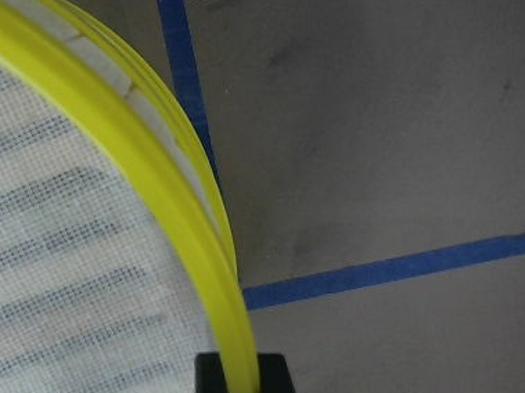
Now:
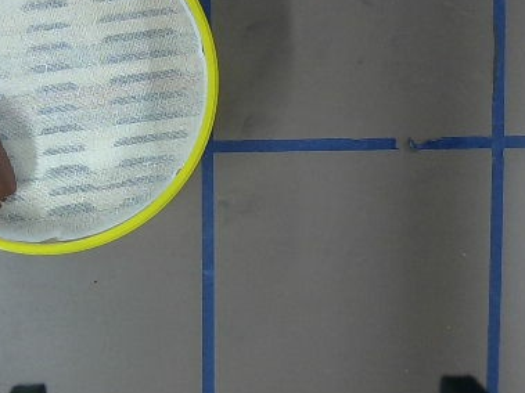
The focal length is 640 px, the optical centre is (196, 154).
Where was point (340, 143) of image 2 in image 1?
[487, 248]
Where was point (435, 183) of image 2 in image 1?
out of view
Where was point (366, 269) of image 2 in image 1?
out of view
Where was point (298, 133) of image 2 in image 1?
[404, 245]
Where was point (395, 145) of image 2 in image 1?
out of view
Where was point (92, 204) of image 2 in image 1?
out of view
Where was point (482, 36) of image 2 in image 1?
out of view
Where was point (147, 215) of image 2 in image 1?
out of view
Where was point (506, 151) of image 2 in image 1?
out of view
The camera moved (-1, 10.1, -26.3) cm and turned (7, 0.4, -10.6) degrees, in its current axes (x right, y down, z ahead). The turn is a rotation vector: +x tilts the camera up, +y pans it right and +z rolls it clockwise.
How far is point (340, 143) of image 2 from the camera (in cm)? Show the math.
Same point in image 1: (487, 248)
Lens distortion: small
Corrected for the turn = (487, 248) rotated by (-7, -0.4, 10.6) degrees = (460, 383)
Parallax in y = 383 - 143 = 240 px
Pixels from centre = 383 - 154 = 229 px
Depth = (focal length × move down - pixels from centre × move ahead) / parallax = (640 × 10.1 - 229 × (-26.3)) / 240 = (6464 - (-6022.7)) / 240 = 12486.7 / 240 = 52.0 cm
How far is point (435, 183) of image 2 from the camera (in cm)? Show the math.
Same point in image 1: out of view, so can't triangulate
Depth ≈ 52.5 cm
